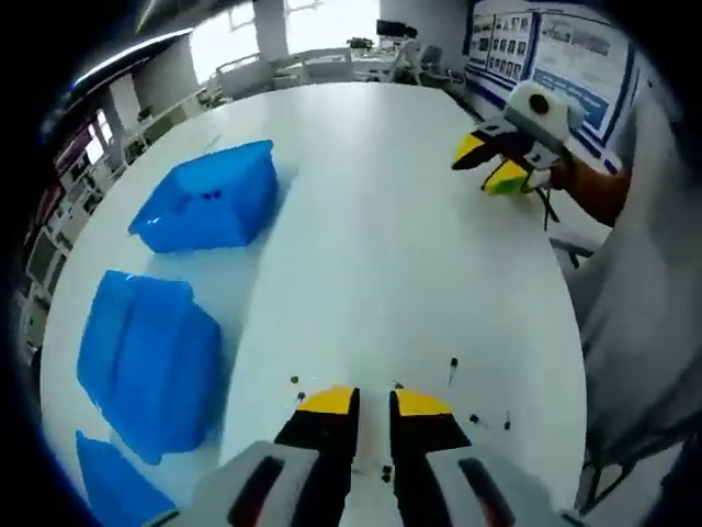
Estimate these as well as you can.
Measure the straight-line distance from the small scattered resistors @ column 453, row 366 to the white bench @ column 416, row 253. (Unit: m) 0.097 m
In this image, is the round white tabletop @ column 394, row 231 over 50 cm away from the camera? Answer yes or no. no
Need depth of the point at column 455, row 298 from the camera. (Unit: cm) 17.1 cm
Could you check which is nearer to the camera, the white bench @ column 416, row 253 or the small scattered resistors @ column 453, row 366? the small scattered resistors
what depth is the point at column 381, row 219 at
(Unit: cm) 21.1 cm
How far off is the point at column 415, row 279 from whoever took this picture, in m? 0.179 m
